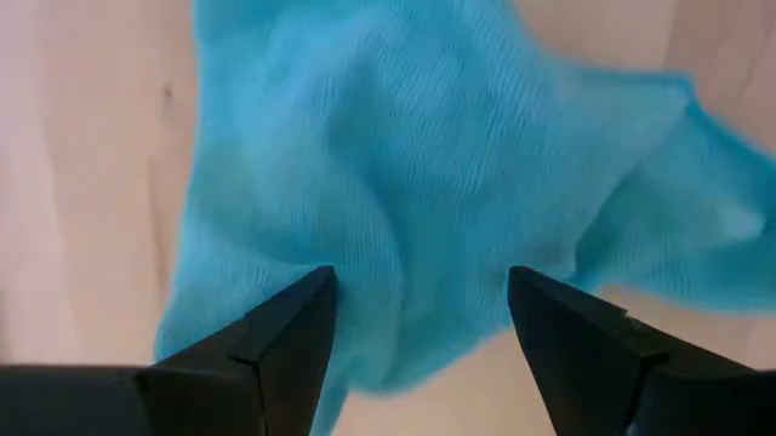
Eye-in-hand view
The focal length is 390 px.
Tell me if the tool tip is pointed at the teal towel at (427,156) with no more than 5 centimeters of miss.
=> Yes.
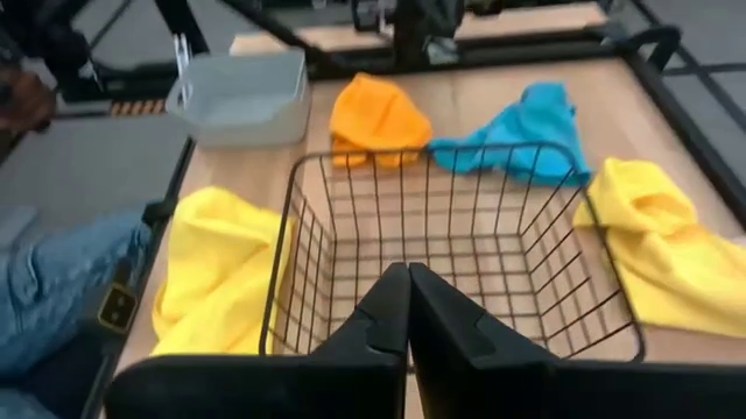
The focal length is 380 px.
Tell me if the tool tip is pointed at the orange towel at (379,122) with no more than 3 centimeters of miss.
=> Yes.
